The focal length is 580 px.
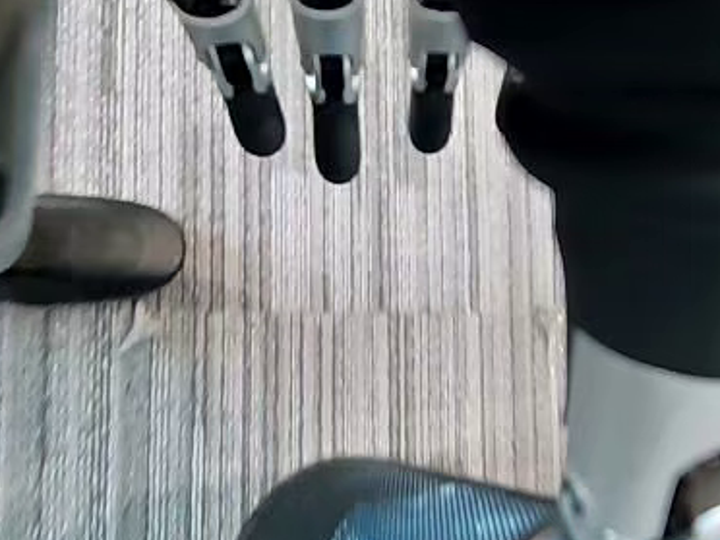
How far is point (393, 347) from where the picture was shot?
18.67 inches

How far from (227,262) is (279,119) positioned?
0.862ft

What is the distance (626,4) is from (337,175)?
0.146 meters

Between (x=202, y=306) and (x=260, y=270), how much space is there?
0.049 metres

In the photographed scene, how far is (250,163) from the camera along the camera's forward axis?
446 millimetres

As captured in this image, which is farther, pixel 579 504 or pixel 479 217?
pixel 479 217

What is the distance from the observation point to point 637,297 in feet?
0.178

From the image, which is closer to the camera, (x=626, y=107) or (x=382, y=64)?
(x=626, y=107)

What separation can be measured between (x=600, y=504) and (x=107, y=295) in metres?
0.370

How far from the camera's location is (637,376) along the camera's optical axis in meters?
0.059

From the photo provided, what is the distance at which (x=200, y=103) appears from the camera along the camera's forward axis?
1.432 feet

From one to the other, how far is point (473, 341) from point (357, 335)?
4.41 inches

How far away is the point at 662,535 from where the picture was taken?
2.95 inches

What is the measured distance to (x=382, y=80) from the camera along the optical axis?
1.644ft

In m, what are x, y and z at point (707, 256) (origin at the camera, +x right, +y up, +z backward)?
(0.030, 0.001, -0.049)

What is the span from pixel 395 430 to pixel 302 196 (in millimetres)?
200

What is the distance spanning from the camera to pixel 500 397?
1.681 ft

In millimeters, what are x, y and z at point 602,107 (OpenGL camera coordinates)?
(20, 14, -47)

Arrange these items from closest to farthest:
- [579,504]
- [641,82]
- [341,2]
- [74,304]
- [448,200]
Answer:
[641,82]
[579,504]
[341,2]
[74,304]
[448,200]

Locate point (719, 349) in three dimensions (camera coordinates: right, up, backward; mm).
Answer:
(35, -8, -54)

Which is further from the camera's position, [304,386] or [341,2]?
[304,386]

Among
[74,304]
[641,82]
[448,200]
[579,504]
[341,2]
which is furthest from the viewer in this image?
[448,200]

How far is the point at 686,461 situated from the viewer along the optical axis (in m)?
0.065
